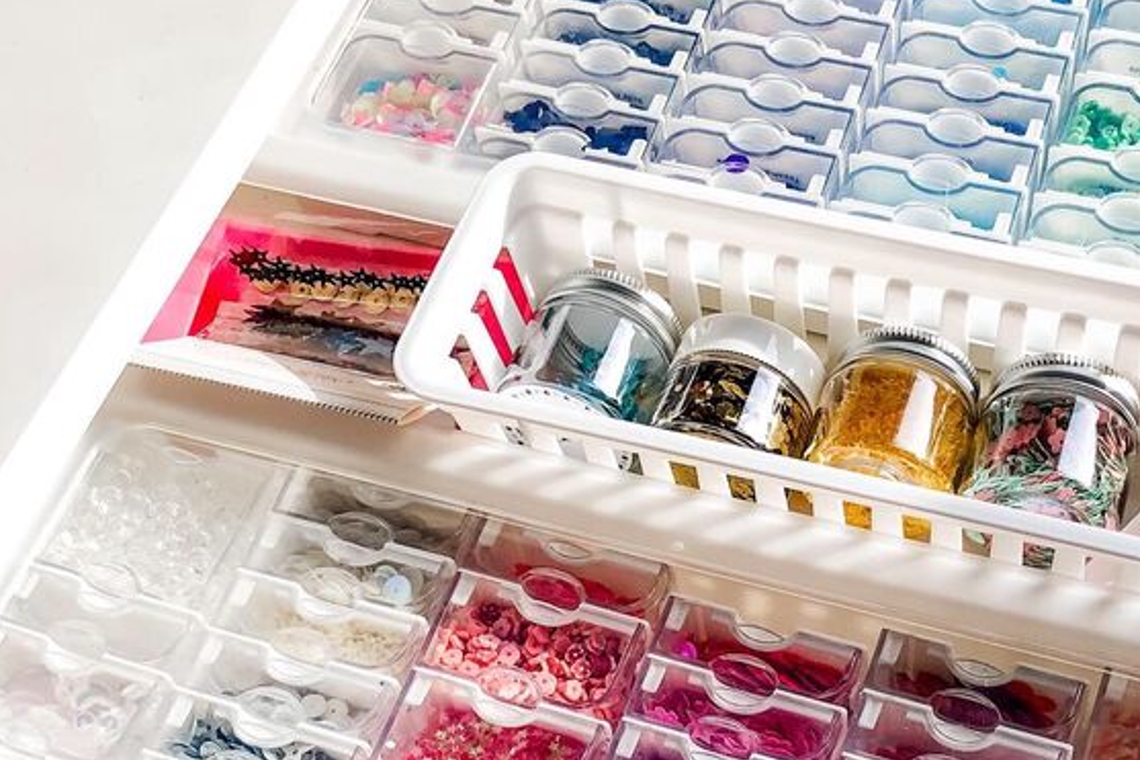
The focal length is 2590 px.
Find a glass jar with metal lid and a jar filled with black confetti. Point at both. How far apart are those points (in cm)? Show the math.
Glass jar with metal lid: pixel (596, 347), depth ≈ 66.0 cm
Jar filled with black confetti: pixel (743, 386), depth ≈ 64.3 cm
Offset in the image plane ≈ 3.9 cm
Depth offset = 66.0 − 64.3 = 1.7 cm
Total distance = √(offset in the image plane² + depth offset²) = √(3.9² + 1.7²) = 4.3 cm
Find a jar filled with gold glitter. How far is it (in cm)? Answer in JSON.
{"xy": [899, 410], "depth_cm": 64.0}
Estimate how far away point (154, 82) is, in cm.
61.4
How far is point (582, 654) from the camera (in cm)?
66.7
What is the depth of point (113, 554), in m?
0.67
